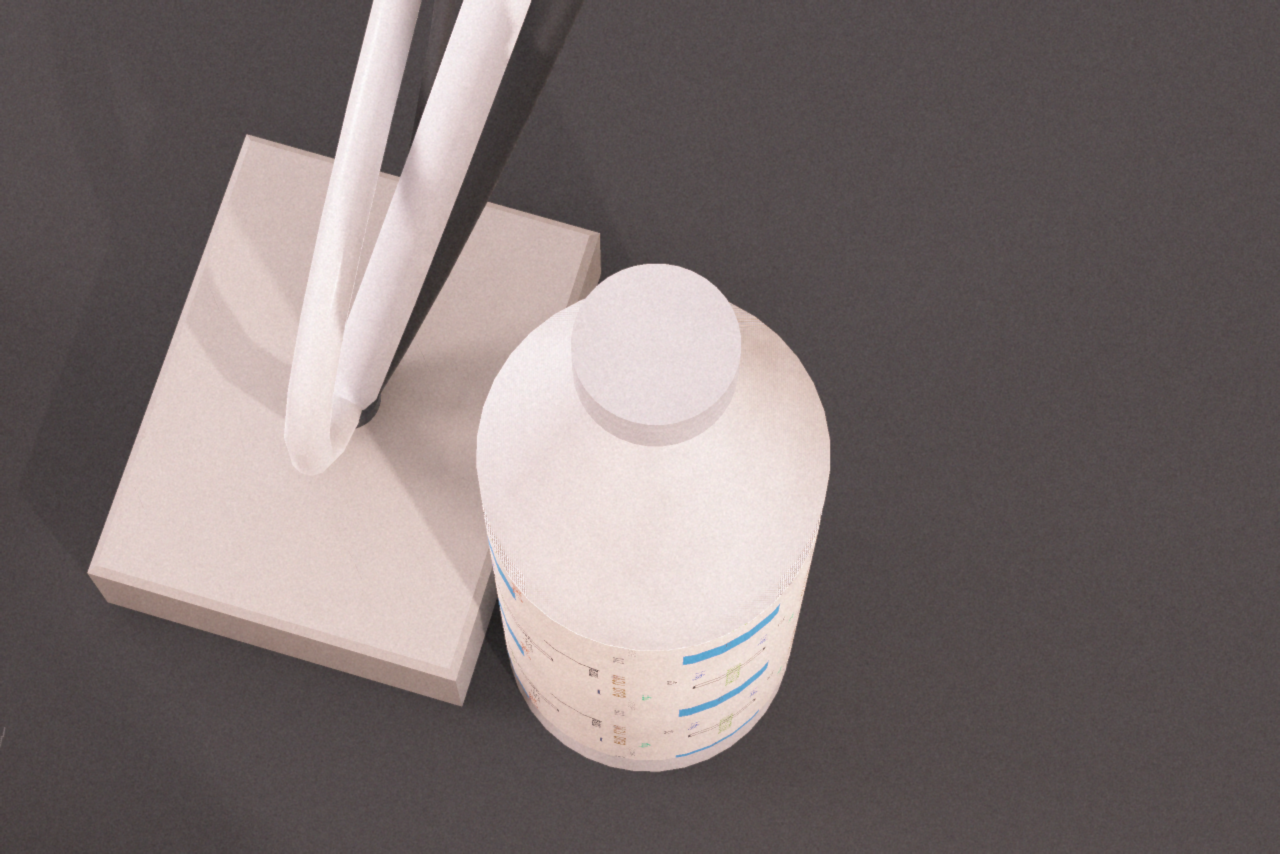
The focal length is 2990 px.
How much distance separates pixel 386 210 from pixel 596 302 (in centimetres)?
21.5

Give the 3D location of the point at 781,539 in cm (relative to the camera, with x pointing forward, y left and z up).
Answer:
(57.7, -2.7, -2.2)

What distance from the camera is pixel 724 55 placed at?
0.782 m

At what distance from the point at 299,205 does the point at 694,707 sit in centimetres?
16.8

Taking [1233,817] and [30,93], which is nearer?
[1233,817]

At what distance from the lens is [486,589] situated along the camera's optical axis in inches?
27.96

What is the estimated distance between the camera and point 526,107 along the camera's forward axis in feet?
2.182

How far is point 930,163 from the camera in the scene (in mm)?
773

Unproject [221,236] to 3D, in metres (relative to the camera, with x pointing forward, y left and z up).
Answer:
(0.731, 0.102, 0.047)

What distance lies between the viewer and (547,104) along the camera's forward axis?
77.8 cm

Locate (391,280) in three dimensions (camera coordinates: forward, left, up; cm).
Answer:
(67.0, 5.6, 3.3)

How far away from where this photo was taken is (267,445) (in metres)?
0.716

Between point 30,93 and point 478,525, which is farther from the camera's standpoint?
point 30,93

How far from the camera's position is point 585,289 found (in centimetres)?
73.8

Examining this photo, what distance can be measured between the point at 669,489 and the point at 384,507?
0.568 feet

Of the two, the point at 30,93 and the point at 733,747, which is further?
the point at 30,93

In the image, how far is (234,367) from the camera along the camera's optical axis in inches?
28.40

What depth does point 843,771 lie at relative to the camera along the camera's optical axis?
2.382 feet

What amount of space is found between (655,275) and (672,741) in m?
0.191

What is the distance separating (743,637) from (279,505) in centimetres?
14.8

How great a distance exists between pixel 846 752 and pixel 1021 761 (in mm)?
43
